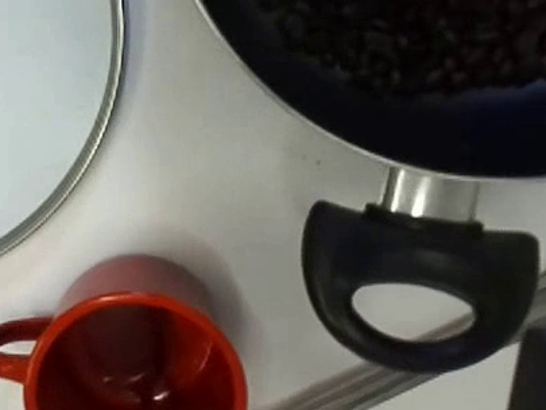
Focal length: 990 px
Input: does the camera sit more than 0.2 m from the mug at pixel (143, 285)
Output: yes
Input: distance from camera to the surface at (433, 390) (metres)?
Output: approximately 0.511 m
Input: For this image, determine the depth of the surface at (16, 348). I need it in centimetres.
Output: approximately 48.4 cm
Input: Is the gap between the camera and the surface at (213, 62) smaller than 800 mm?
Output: yes
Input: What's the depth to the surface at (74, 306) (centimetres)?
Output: approximately 40.0 cm
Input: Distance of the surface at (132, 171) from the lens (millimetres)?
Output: approximately 472 mm
